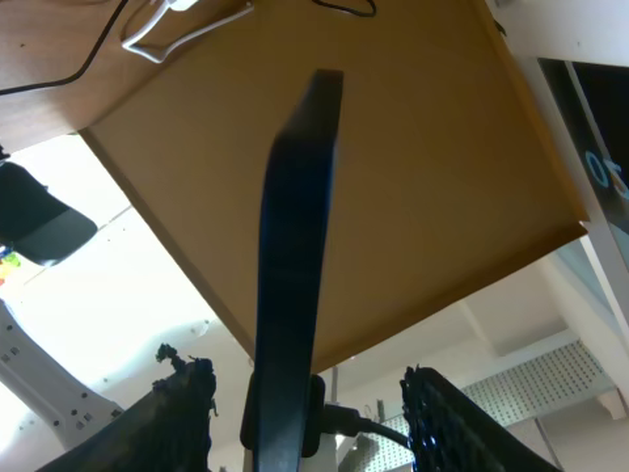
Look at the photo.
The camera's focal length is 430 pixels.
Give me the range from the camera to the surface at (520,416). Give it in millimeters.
2560 millimeters or so.

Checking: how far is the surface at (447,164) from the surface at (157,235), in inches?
They're about 26.7 inches apart.

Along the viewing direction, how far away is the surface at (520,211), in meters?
0.959 meters.

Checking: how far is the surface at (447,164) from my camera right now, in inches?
That's 36.4 inches.

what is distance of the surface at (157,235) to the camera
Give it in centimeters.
It's about 99.7 centimeters away.

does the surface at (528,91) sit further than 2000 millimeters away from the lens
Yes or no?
no

